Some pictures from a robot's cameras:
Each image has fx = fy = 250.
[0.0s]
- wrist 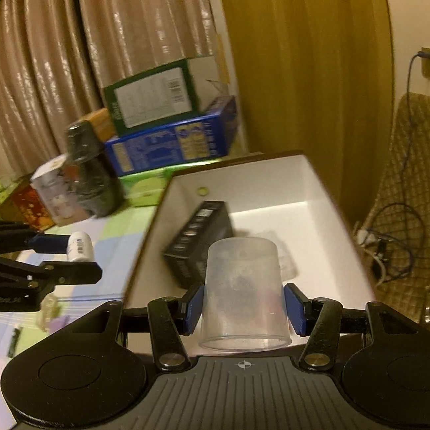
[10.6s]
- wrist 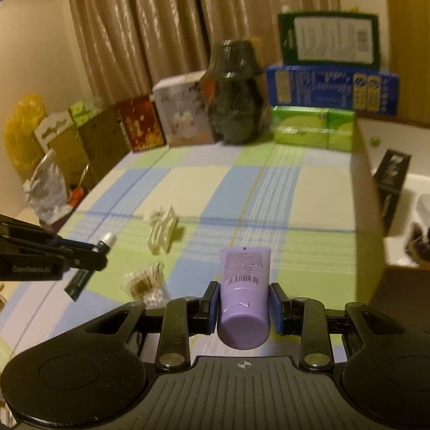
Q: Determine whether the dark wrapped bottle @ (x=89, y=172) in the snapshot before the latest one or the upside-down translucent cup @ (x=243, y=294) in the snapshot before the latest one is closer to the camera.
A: The upside-down translucent cup is closest.
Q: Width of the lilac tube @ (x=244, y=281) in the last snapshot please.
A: The lilac tube @ (x=244, y=281) in the last snapshot: about 0.025 metres.
